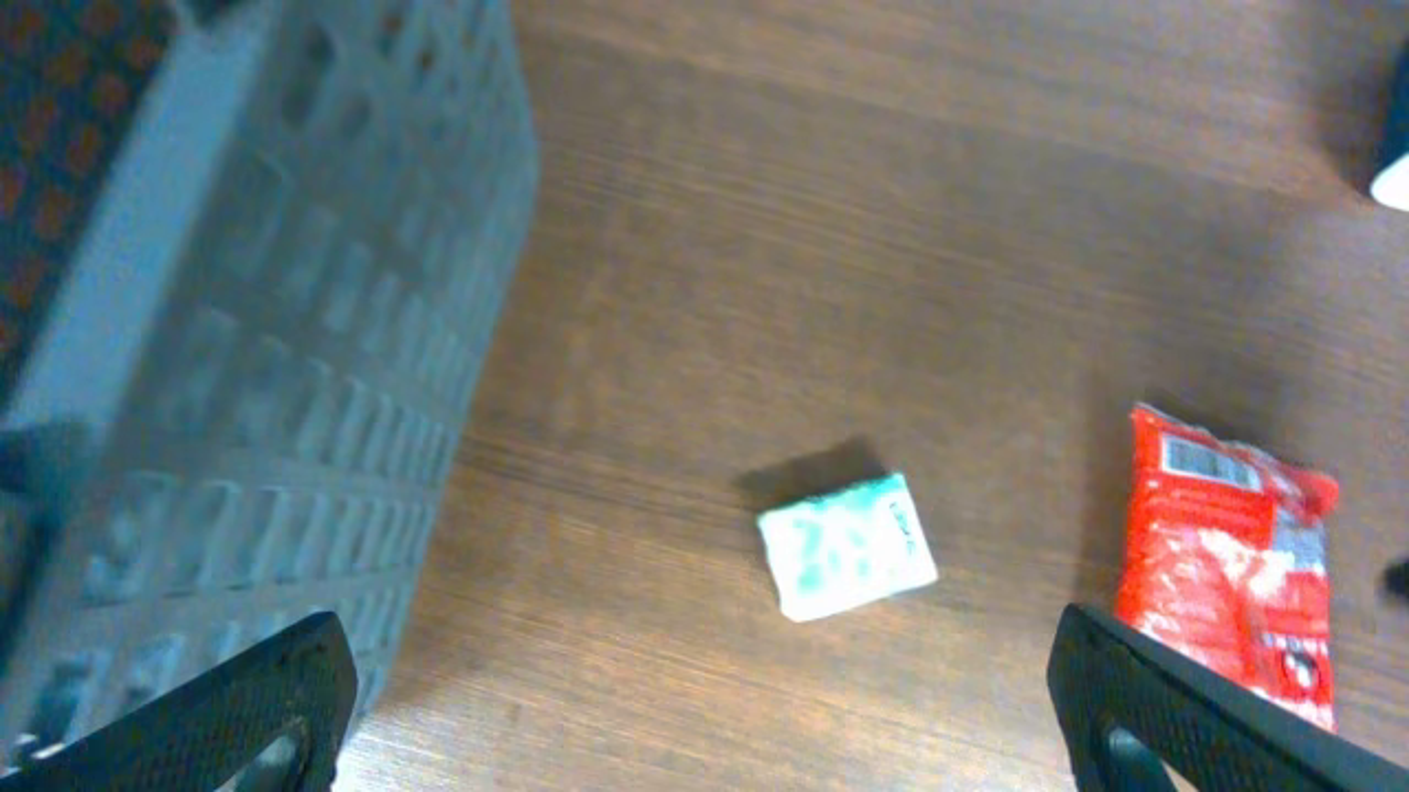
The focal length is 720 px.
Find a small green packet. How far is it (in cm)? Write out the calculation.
Position in the image: (844, 537)
Edges: (772, 571), (919, 525)
Size in the image = √((919 - 772)² + (571 - 525)²) = 154 px
Actual size ≈ 7.5 cm
Distance from the camera = focal length × actual size / size in the image = 720 × 7.5 / 154 = 35.1 cm
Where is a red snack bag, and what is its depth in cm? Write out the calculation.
Position in the image: (1225, 586)
Edges: (1127, 558), (1326, 574)
Size in the image = √((1326 - 1127)² + (574 - 558)²) = 200 px
Actual size ≈ 9.4 cm
Distance from the camera = focal length × actual size / size in the image = 720 × 9.4 / 200 = 33.8 cm
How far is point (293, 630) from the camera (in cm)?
8.5
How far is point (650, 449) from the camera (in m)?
0.383
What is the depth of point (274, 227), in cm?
15.6
